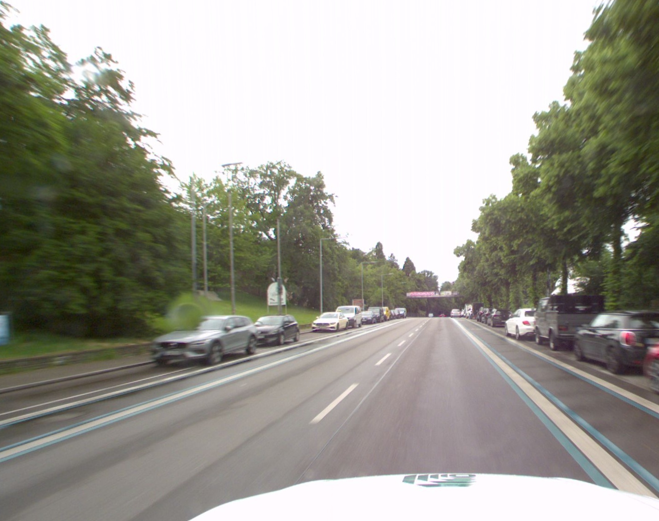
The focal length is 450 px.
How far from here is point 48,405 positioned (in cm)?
939

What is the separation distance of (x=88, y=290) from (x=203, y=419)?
43.1 feet

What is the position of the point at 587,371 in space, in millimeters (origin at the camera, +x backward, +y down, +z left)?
(-8964, 2431, -5801)

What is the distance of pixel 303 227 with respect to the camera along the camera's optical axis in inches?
2154

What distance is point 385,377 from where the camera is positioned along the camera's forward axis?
9.34m

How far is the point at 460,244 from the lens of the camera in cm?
5641

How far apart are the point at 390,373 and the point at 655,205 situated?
1573cm

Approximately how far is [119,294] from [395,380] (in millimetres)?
13250

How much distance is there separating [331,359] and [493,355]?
16.2 feet

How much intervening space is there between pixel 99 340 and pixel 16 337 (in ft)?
9.34

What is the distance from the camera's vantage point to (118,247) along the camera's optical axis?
18578 millimetres

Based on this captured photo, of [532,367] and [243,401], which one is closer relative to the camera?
[243,401]

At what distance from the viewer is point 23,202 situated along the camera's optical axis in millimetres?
18202

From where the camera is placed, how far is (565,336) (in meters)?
13.4

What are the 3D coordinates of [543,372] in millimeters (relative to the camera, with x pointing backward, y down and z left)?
(-9117, 2452, -4810)

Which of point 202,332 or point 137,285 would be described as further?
point 137,285

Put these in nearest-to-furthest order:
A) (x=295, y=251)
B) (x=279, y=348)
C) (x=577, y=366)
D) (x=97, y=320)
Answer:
(x=577, y=366)
(x=279, y=348)
(x=97, y=320)
(x=295, y=251)

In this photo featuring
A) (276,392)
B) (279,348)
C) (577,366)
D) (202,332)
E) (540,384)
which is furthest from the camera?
(279,348)

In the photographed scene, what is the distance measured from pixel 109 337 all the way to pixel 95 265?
391 cm

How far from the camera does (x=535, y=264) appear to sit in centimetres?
3091

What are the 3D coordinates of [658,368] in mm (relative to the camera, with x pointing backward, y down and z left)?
(-6579, 1809, -5655)

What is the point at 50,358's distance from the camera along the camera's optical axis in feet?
49.2
